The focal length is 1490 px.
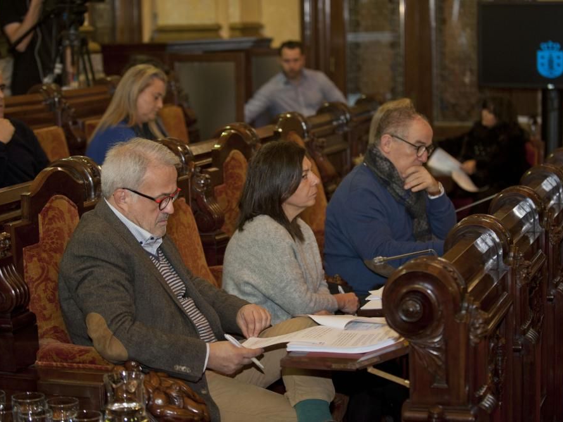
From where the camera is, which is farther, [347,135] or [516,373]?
[347,135]

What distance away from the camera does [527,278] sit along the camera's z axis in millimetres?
3875

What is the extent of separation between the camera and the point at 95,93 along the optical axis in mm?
9282

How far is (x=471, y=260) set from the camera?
3503mm

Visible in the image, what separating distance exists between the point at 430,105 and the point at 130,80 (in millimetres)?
6780

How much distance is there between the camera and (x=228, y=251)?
476cm

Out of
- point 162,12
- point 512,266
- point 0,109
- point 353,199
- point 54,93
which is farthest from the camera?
point 162,12

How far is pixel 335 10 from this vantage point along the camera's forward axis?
14144 millimetres

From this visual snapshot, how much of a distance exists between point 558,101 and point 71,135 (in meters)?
4.01

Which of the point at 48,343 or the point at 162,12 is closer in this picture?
the point at 48,343

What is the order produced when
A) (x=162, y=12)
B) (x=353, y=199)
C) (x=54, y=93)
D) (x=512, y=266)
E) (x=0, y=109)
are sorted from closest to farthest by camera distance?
(x=512, y=266), (x=353, y=199), (x=0, y=109), (x=54, y=93), (x=162, y=12)

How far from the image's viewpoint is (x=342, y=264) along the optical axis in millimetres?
5513

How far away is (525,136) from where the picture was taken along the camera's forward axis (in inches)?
416

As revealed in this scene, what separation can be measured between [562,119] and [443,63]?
319 cm

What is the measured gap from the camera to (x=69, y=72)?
10.4m

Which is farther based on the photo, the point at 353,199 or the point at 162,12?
the point at 162,12

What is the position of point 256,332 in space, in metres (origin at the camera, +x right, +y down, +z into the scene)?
(-0.07, 0.35, 4.35)

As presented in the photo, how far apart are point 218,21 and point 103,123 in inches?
273

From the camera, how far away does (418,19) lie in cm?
1390

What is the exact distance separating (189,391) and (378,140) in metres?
2.22

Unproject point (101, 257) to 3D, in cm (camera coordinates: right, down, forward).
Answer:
(-47, 12, 391)

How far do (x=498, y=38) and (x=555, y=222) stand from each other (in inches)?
234

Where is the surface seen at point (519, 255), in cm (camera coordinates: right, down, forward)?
(61, 12, 381)
